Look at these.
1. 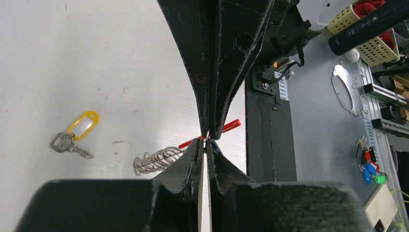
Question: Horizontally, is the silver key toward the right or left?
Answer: left

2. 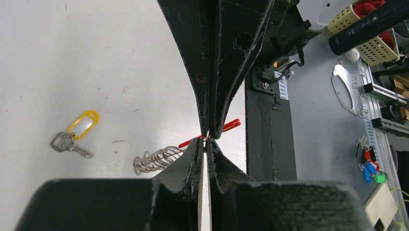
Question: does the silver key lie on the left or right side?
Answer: left

